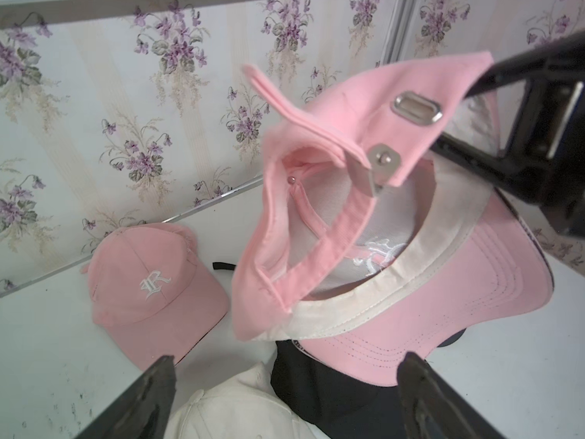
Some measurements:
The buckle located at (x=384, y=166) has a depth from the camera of 4.7in.
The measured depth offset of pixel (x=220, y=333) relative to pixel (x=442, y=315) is 7.9in.
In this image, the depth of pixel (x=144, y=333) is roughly 15.2in.
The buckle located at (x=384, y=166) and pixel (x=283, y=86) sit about 22.0in from each other.
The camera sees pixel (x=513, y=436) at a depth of 13.7in.
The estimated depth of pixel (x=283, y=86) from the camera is 23.8in.
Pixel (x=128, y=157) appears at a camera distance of 19.1in.
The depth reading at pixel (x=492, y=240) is 6.8in.
